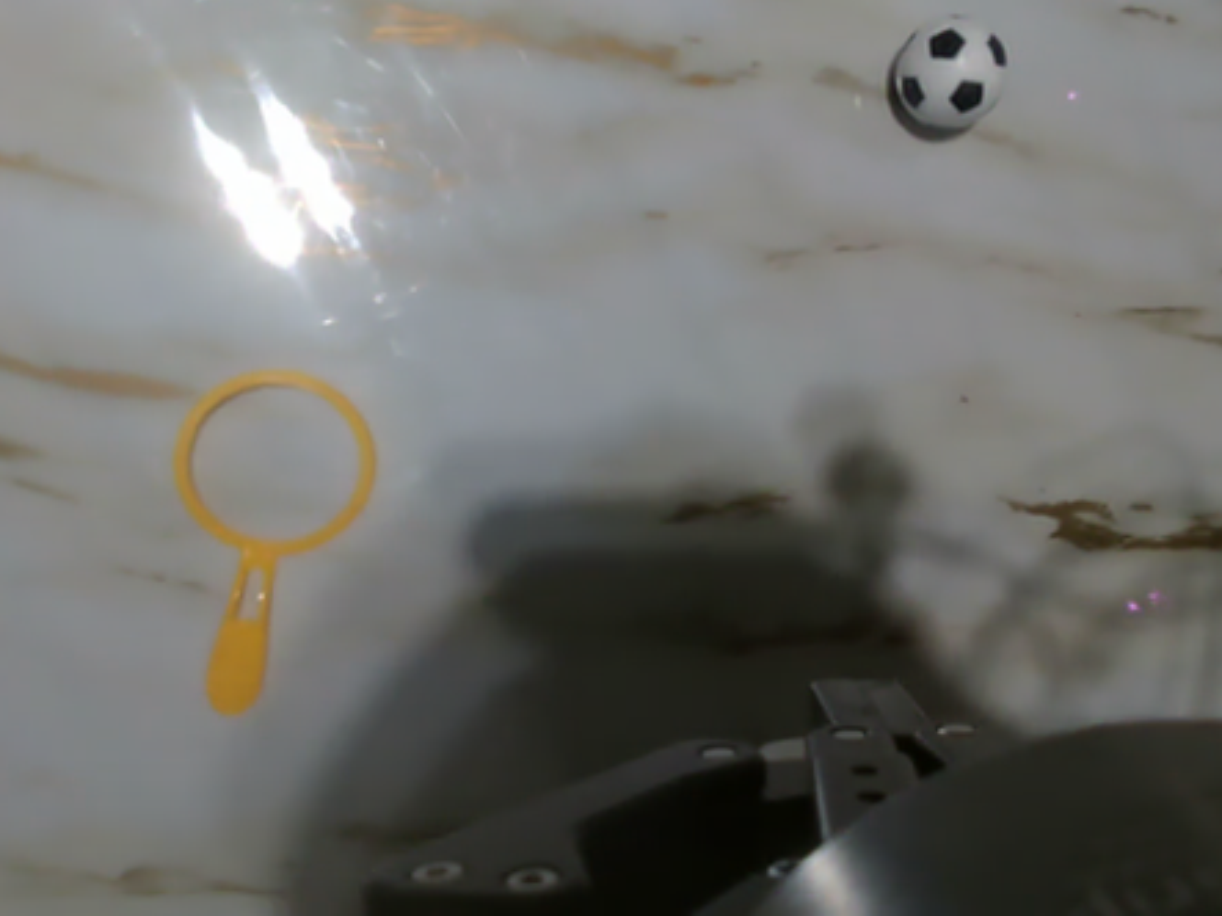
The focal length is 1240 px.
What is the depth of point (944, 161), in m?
0.432
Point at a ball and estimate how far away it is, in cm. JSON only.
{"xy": [947, 75], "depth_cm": 39.9}
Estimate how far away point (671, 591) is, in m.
0.425
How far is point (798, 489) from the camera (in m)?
0.431
